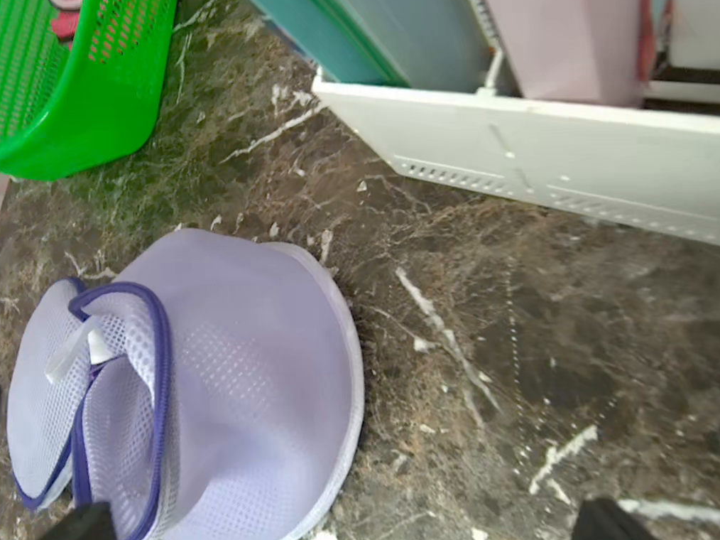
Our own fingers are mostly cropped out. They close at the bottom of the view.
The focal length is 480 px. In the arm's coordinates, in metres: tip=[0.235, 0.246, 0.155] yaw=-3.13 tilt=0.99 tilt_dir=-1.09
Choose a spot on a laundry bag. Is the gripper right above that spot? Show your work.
Laundry bag: pixel (211, 350)
Going straight down, the gripper lands at: (530, 496)
Offset right in the image ≈ -0.101 m
Offset up in the image ≈ 0.053 m
Image right, in the arm's axes = (cos(yaw), sin(yaw)) = (cos(-3.13), sin(-3.13)) = (-1.000, -0.012)
Image up, in the arm's axes = (-sin(yaw), cos(yaw)) = (0.012, -1.000)
Move = offset right · image right + offset up · image up = -0.101 · (-1.000, -0.012) + 0.053 · (0.012, -1.000) = (0.102, -0.052) m
Goal = tip + move = (0.235, 0.246) + (0.102, -0.052) = (0.337, 0.194) m
Length of the move = √(0.102² + (-0.052)²) = 0.114 m
Lined up (within 0.02 m)? 0.114 ≥ 0.02, so no
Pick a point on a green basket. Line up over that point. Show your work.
Green basket: pixel (50, 110)
Going straight down, the gripper lands at: (530, 496)
Offset right in the image ≈ -0.277 m
Offset up in the image ≈ 0.235 m
Image right, in the arm's axes = (cos(yaw), sin(yaw)) = (cos(-3.13), sin(-3.13)) = (-1.000, -0.012)
Image up, in the arm's axes = (-sin(yaw), cos(yaw)) = (0.012, -1.000)
Move = offset right · image right + offset up · image up = -0.277 · (-1.000, -0.012) + 0.235 · (0.012, -1.000) = (0.280, -0.232) m
Goal = tip + move = (0.235, 0.246) + (0.280, -0.232) = (0.515, 0.014) m
Length of the move = √(0.280² + (-0.232)²) = 0.364 m
Lined up to begin with (within 0.02 m)? 0.364 ≥ 0.02, so no
